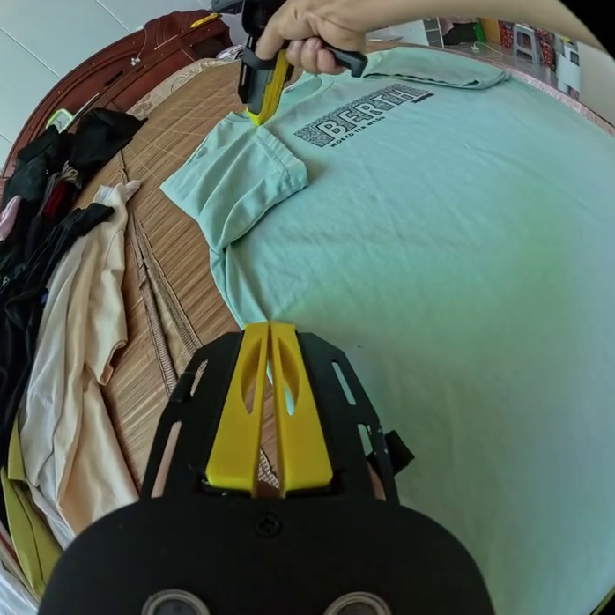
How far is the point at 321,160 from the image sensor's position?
27.6cm

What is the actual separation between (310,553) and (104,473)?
28.5 centimetres

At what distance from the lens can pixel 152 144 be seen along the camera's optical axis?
0.63 meters

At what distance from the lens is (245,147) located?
1.028ft

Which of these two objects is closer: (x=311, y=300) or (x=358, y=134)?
(x=311, y=300)

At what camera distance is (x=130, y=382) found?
22.5 centimetres

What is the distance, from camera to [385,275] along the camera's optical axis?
0.19 m

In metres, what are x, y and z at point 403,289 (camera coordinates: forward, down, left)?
(0.178, -0.014, -0.071)

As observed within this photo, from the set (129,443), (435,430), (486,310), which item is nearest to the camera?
(435,430)

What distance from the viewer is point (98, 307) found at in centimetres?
29.1

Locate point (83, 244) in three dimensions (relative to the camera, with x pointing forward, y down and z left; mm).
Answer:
(338, -132, 411)

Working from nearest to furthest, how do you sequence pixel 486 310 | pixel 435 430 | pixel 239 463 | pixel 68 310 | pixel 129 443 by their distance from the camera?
1. pixel 239 463
2. pixel 435 430
3. pixel 486 310
4. pixel 129 443
5. pixel 68 310

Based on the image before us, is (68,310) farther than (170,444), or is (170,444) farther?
(68,310)

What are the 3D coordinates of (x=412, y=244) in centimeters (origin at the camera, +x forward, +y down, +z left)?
(19.2, -5.1, -8.5)

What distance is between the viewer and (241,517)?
0.136ft

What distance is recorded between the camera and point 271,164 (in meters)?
0.28

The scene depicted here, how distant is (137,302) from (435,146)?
1.349 feet

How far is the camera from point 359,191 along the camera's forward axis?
23.4 cm

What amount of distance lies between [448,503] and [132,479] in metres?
0.28

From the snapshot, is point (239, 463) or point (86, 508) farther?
point (86, 508)

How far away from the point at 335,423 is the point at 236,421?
3.2 centimetres

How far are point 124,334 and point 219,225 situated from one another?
175 millimetres

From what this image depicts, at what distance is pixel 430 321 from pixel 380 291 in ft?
0.14
